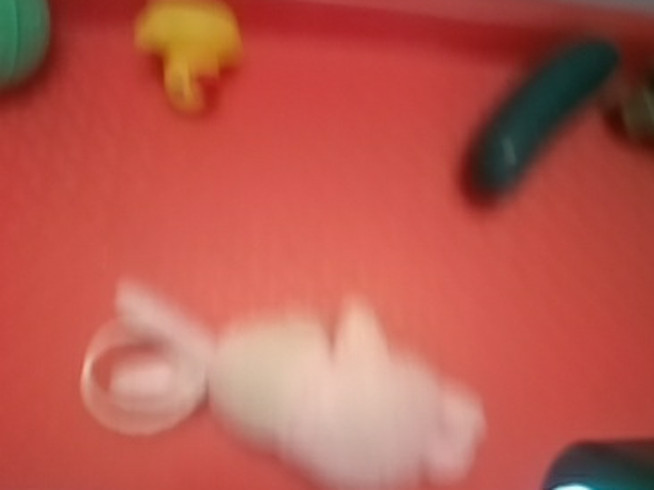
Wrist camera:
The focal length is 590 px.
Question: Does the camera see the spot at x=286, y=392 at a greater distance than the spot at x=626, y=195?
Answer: No

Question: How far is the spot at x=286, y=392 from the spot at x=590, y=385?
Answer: 10.7 cm

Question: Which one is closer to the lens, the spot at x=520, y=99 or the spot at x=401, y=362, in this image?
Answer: The spot at x=401, y=362

